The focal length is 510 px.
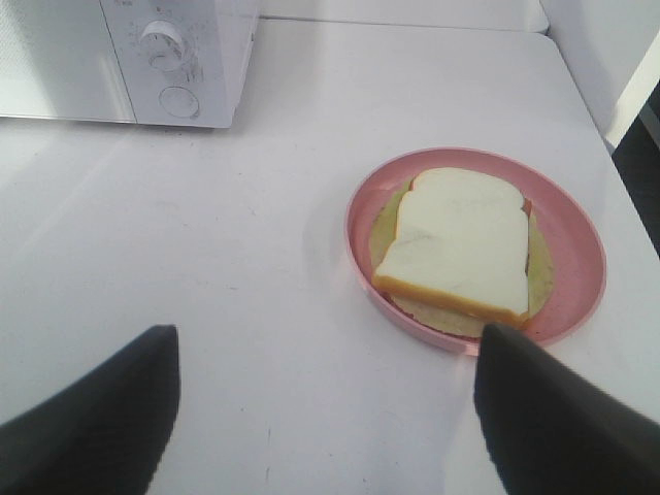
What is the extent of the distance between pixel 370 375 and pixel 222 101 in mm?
287

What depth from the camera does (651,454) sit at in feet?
0.229

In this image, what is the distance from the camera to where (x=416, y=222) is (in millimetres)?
404

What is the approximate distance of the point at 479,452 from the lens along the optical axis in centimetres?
34.0

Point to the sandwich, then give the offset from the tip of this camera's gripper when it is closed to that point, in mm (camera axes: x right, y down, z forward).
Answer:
(464, 242), offset (102, -20, 273)

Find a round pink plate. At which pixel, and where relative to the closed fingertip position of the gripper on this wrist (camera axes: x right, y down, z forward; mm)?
[585, 244], offset (210, -17, 308)

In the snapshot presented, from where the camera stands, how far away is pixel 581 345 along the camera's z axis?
0.393 m

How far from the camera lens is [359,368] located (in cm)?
37.3

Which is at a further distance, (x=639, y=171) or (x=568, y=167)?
(x=639, y=171)

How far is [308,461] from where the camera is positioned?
0.333 metres

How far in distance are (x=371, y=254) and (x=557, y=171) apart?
22.9 centimetres

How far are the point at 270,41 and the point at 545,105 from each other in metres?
0.338

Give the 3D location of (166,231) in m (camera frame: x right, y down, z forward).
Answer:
(-0.142, 0.004, 0.450)

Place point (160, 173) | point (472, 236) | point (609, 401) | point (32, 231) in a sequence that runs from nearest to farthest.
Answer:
1. point (609, 401)
2. point (472, 236)
3. point (32, 231)
4. point (160, 173)

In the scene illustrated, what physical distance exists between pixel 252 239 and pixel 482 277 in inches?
7.63

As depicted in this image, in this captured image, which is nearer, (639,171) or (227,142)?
(227,142)

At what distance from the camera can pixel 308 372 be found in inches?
14.57

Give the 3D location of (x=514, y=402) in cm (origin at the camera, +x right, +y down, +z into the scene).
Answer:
(3.6, 3.4, 10.2)

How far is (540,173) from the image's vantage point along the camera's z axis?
1.531 feet
